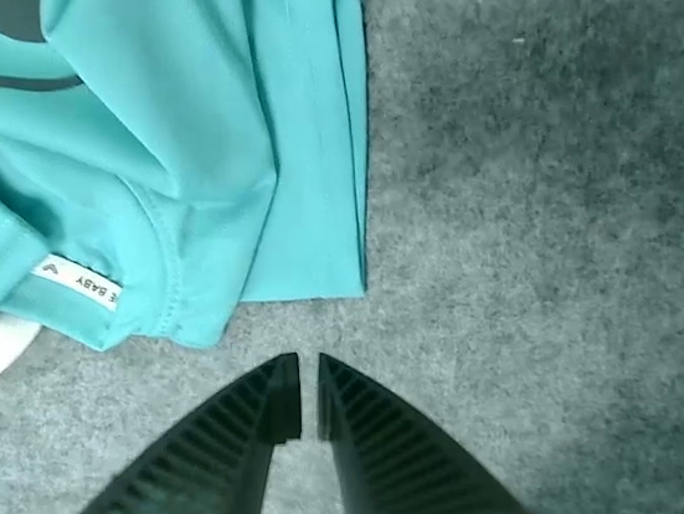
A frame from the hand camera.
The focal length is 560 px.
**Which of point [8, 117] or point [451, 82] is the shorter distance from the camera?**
Point [8, 117].

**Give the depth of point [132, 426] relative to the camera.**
0.238 meters.

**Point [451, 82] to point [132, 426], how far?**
0.188 meters.

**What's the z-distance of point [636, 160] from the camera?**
0.197 meters.

